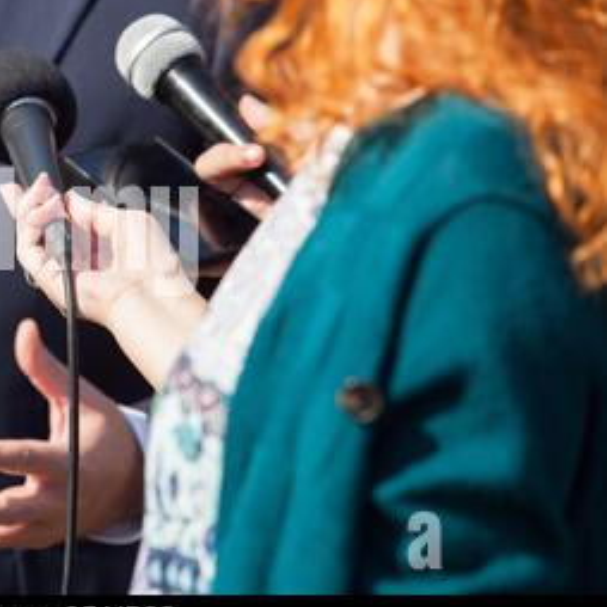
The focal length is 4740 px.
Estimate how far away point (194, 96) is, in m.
4.288
